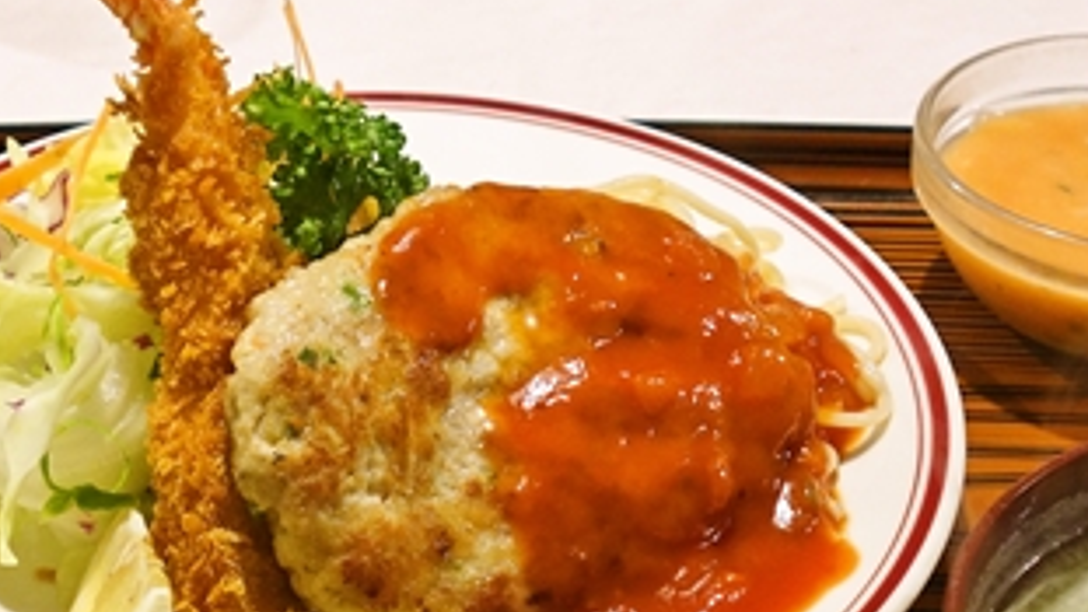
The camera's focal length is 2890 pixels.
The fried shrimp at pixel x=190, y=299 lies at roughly 54.1 centimeters from the camera.
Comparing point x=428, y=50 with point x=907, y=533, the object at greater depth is point x=428, y=50.
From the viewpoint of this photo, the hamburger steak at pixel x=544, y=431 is 51.2 centimeters away.
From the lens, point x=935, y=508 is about 51.3 centimeters away.
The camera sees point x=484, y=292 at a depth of 51.9 centimeters.
